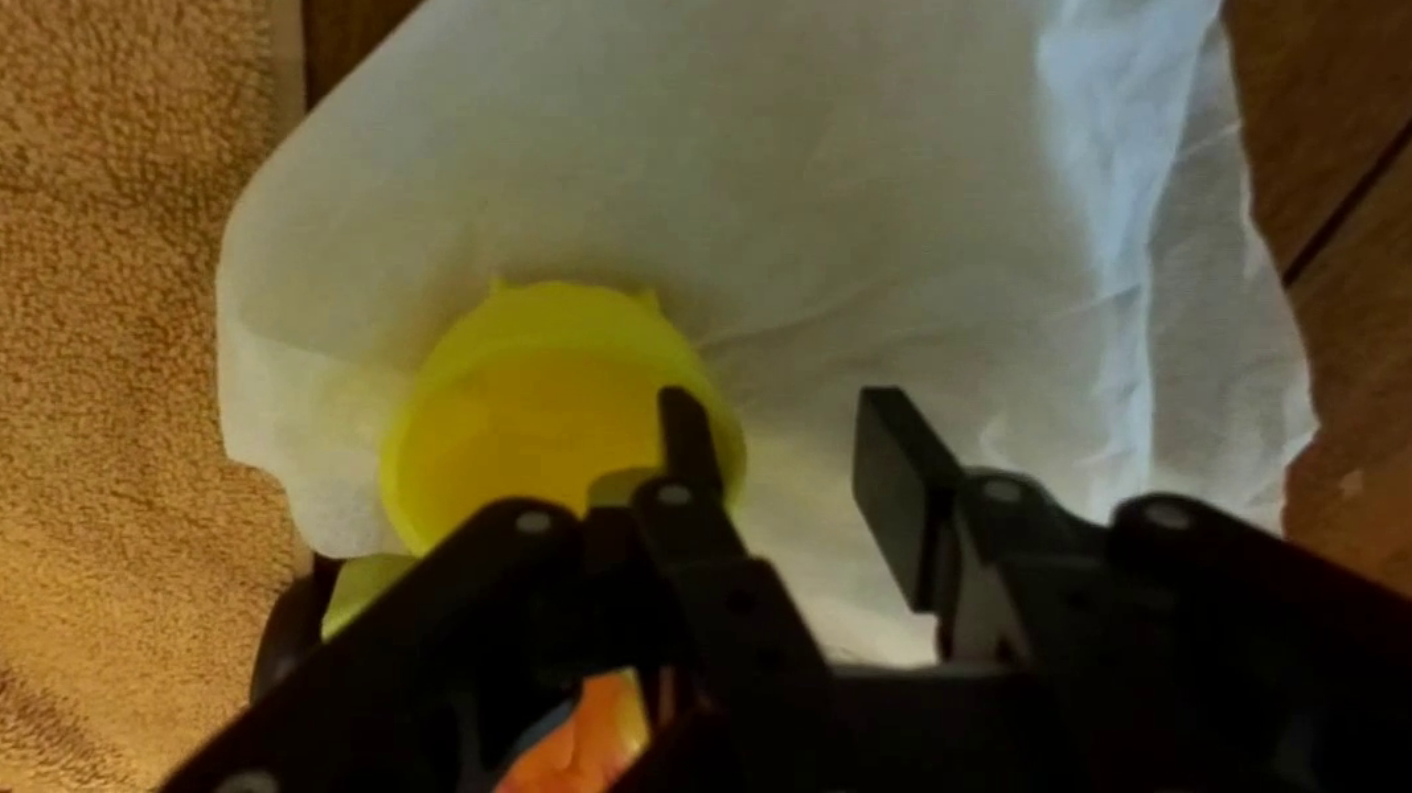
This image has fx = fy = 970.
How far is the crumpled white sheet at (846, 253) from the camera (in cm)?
16.6
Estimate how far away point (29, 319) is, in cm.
18.7
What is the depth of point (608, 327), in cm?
16.5
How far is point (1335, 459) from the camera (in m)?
0.193
